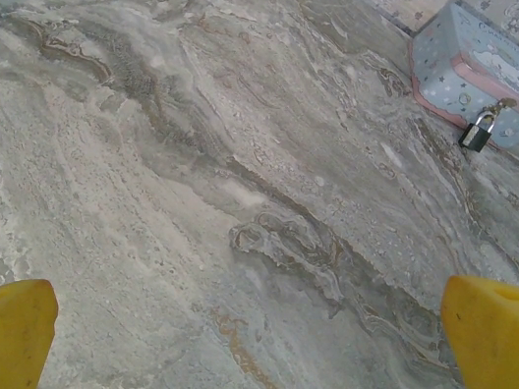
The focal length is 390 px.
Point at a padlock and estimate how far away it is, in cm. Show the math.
Position in the image: (476, 137)
Edges: (467, 148), (492, 111)
Apparent span = sqrt((492 - 467)^2 + (148 - 111)^2) = 45 px
Actual span ≈ 5.5 cm
Depth = focal length * actual span / apparent span = 390 * 5.5 / 45 = 47.7 cm
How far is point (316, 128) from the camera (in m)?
0.382
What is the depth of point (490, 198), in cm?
46.0
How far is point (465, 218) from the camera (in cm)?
42.0
